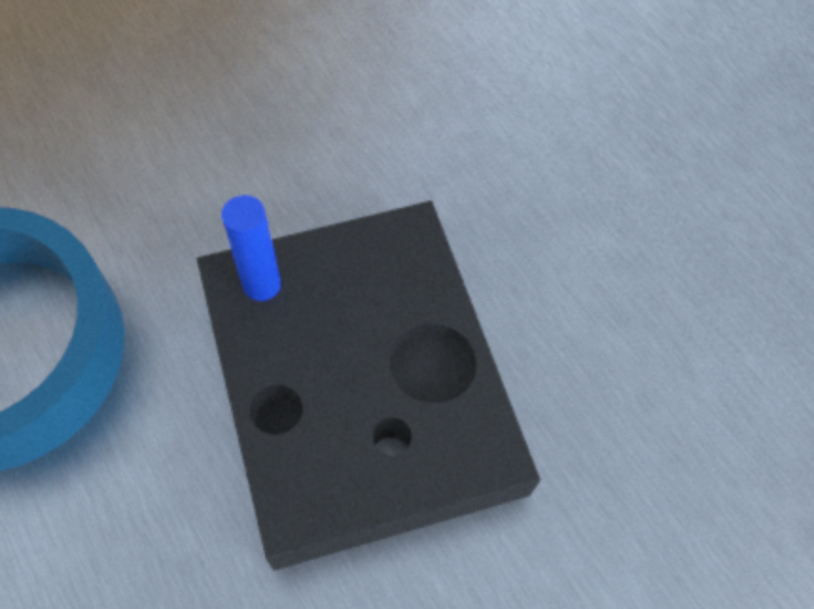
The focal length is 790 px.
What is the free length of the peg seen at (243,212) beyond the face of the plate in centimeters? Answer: 4.3 centimetres
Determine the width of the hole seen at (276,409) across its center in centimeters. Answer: 1.8 centimetres
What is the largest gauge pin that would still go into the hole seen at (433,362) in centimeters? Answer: 3.0 centimetres
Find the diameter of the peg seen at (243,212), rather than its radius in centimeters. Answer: 1.3 centimetres
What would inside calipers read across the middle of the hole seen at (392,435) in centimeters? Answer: 1.3 centimetres
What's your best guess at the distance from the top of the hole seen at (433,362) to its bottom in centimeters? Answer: 0.7 centimetres
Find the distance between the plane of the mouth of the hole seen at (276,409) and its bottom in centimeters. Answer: 1.2 centimetres
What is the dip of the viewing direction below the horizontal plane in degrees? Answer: 61°
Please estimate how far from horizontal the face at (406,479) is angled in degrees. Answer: 0°
